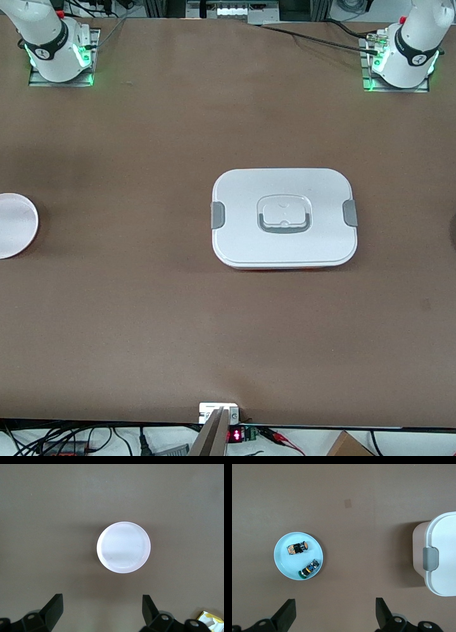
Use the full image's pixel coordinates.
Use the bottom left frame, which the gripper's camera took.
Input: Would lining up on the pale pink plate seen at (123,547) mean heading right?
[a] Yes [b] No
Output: [a]
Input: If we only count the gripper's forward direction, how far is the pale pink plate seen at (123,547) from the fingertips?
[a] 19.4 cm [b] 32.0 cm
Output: [b]
